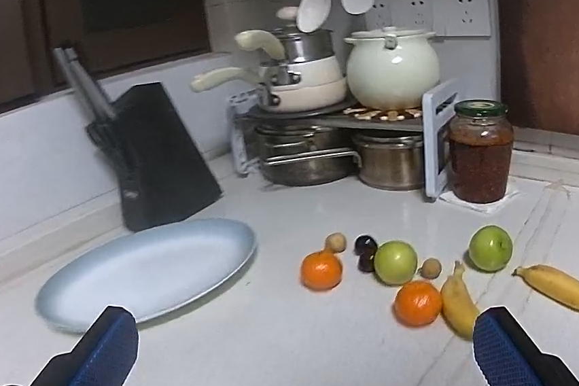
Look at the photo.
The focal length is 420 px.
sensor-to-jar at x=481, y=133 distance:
55.6 cm.
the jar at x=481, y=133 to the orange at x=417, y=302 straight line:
29.9 cm.
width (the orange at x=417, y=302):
4.7 cm.
